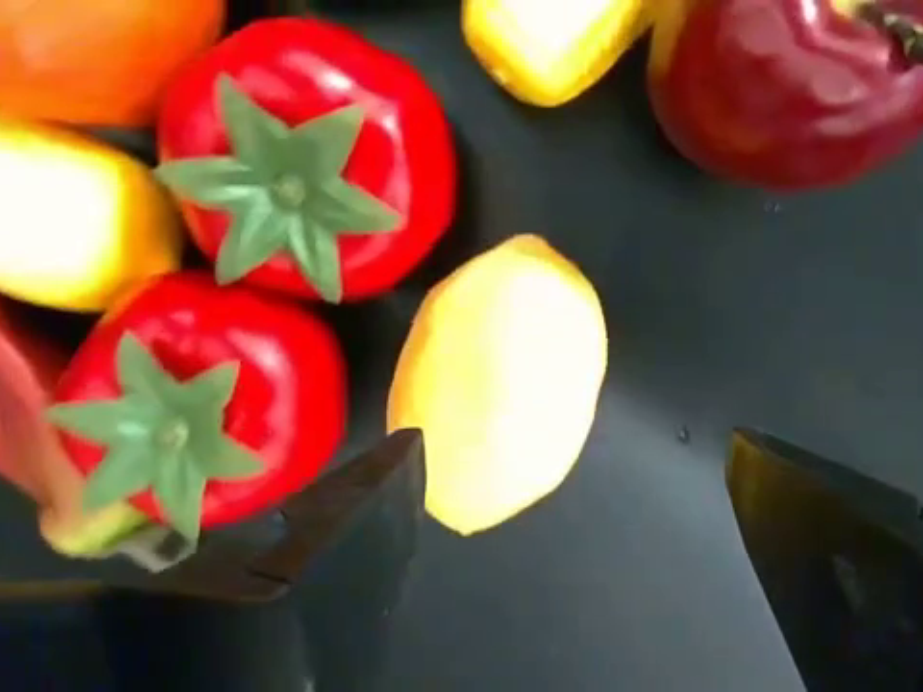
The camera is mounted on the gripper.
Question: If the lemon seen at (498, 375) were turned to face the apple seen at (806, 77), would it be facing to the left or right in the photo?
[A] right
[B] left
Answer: A

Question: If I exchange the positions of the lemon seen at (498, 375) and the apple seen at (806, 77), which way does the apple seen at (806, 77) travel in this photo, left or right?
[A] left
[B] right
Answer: A

